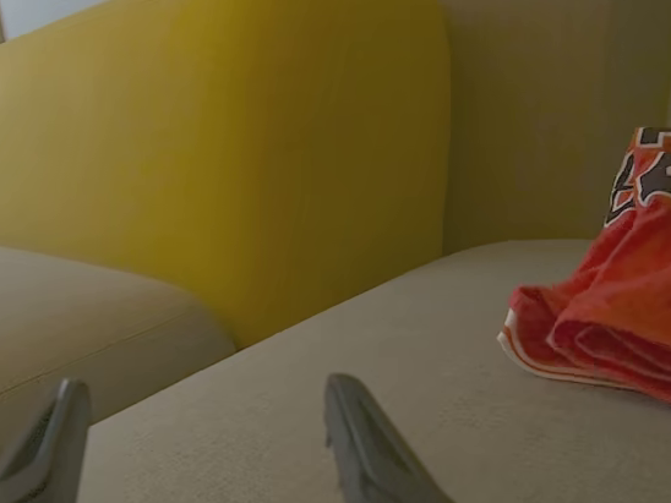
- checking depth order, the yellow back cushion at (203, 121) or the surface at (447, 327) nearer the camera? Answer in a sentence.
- That would be the surface at (447, 327).
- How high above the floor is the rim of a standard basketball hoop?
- A standard basketball rim is 10 feet, or about 3.05 metres, above the floor.
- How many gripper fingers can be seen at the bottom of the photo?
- Two fingers.
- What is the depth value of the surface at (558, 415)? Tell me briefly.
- Close to 29.6 cm.
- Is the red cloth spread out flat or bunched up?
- The red cloth is bunched up in loose folds.
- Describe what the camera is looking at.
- The camera is looking across the greyish seat of a sofa with a yellow back cushion. A crumpled red cloth with black and white markings lies on the right side. The tips of a gripper show at the bottom edge.
